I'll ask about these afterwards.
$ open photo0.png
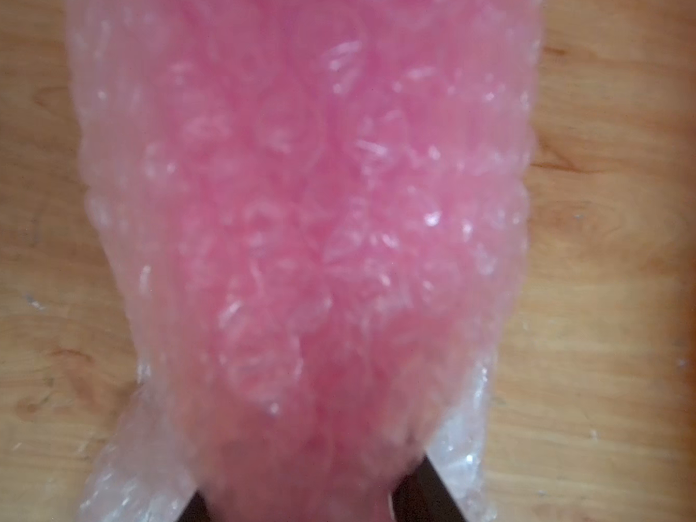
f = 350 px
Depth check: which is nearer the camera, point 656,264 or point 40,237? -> point 40,237
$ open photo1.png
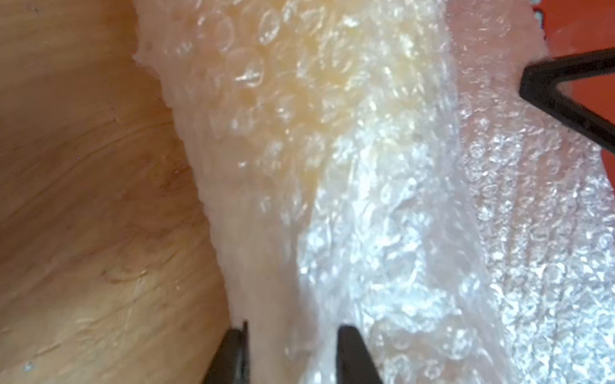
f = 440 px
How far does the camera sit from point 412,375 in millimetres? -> 130 mm
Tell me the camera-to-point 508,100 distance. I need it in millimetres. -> 227 mm
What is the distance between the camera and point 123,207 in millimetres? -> 135 mm
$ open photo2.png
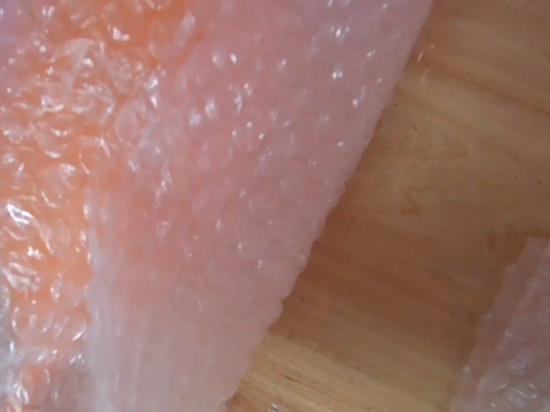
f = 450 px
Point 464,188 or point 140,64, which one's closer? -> point 140,64
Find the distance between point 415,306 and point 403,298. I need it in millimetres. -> 5 mm
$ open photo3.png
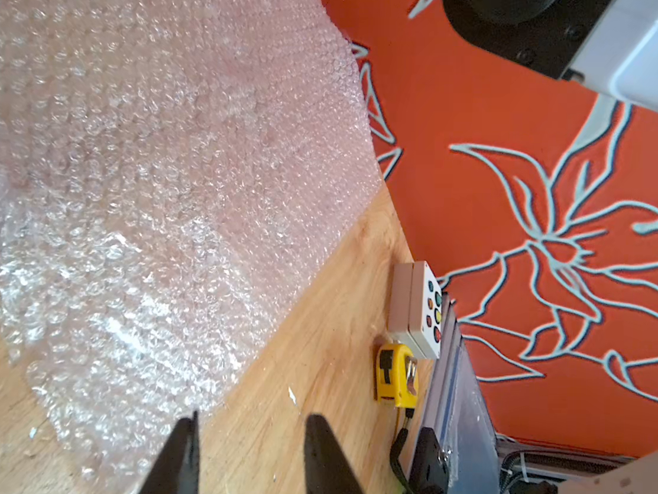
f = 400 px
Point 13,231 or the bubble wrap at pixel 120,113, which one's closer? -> point 13,231
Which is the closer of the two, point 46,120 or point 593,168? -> point 46,120
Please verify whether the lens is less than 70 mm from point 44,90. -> no
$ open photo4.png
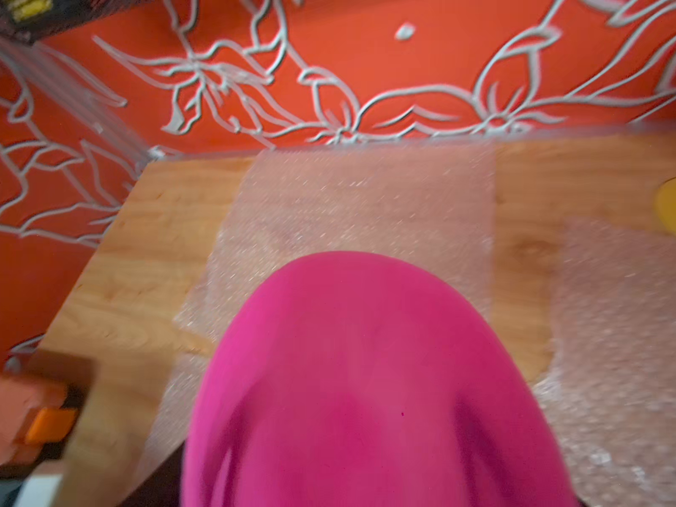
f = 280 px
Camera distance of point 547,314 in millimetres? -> 272 mm
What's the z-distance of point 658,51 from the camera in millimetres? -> 276 mm
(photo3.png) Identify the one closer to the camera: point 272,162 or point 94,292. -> point 94,292
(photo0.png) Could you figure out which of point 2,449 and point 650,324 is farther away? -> point 650,324
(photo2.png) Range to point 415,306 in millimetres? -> 190 mm
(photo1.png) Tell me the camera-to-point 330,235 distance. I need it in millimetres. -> 117 mm
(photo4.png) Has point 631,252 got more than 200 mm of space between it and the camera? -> yes
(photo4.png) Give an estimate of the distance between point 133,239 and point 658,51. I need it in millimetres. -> 797 mm
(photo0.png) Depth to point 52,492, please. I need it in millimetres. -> 115 mm
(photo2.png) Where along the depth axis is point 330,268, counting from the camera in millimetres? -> 187 mm
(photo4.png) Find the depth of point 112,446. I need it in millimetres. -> 382 mm
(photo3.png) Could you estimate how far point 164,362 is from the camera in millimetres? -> 196 mm
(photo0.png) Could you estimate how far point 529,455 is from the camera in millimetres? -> 135 mm
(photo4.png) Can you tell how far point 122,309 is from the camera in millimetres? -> 488 mm
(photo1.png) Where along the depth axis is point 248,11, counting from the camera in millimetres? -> 105 mm
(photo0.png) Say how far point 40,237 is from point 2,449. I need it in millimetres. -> 70 mm
